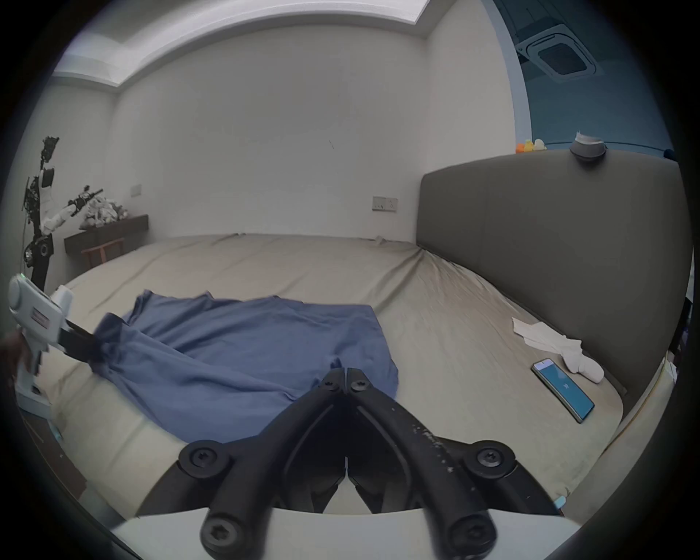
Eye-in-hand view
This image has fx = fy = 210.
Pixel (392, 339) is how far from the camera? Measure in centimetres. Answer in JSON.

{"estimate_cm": 37.0}

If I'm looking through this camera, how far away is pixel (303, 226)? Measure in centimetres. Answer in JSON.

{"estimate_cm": 136.9}

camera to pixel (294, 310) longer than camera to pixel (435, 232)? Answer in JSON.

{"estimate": false}

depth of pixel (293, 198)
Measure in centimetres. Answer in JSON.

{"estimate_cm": 129.2}

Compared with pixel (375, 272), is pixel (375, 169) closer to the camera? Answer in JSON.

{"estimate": false}

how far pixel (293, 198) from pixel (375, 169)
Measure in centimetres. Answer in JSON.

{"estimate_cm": 58.6}

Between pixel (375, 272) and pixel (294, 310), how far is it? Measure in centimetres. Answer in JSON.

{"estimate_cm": 38.5}

